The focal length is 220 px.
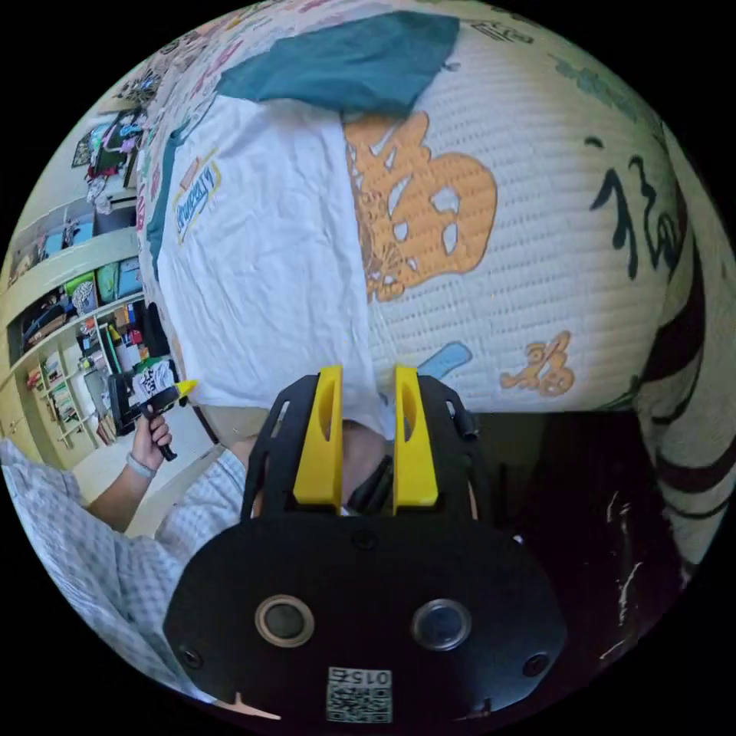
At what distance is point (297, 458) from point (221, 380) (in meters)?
0.39

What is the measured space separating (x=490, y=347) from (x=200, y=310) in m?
0.41

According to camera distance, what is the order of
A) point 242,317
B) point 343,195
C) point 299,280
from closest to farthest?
point 343,195, point 299,280, point 242,317

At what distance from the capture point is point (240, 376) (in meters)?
0.31

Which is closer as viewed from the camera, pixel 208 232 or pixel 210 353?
pixel 208 232

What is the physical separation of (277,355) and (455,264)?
7.95 inches

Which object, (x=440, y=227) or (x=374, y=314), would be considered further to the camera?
(x=374, y=314)

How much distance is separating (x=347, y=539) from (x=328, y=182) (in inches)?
8.04

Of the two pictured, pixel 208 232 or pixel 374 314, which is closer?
pixel 374 314

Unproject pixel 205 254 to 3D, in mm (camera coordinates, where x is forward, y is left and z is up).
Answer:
(226, 236, 172)

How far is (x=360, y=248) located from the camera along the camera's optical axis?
0.14m

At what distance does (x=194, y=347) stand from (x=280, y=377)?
303mm

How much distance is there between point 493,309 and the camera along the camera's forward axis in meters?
0.12

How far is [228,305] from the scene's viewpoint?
0.798ft

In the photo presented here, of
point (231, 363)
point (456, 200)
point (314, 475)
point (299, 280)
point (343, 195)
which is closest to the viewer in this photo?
point (314, 475)

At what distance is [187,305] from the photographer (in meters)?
0.32

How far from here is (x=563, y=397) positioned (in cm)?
12.0

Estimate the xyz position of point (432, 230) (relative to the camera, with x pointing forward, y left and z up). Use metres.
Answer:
(0.113, -0.038, 0.089)

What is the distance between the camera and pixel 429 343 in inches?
5.76

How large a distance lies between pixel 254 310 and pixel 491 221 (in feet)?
0.79

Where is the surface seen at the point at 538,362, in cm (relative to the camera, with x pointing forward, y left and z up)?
(11.8, -11.1, 0.8)

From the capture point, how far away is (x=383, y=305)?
15.0 centimetres

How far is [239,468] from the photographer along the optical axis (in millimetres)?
424
